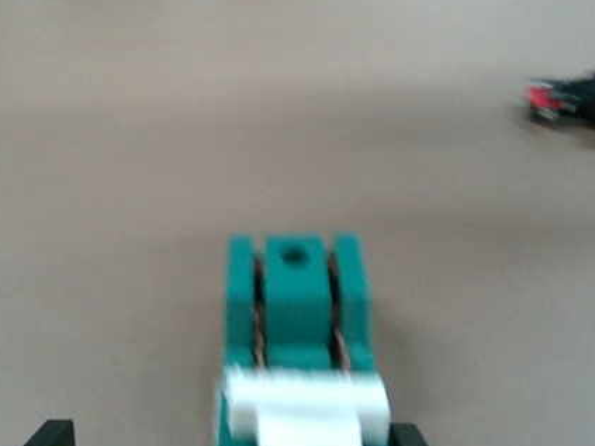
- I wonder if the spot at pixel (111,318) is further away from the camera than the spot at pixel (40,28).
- no
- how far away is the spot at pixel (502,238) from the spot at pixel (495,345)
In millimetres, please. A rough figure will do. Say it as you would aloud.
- sixty-three millimetres
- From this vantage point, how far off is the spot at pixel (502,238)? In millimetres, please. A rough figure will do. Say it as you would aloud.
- two hundred forty-six millimetres
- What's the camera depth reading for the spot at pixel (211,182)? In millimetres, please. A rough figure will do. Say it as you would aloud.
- two hundred seventy-seven millimetres
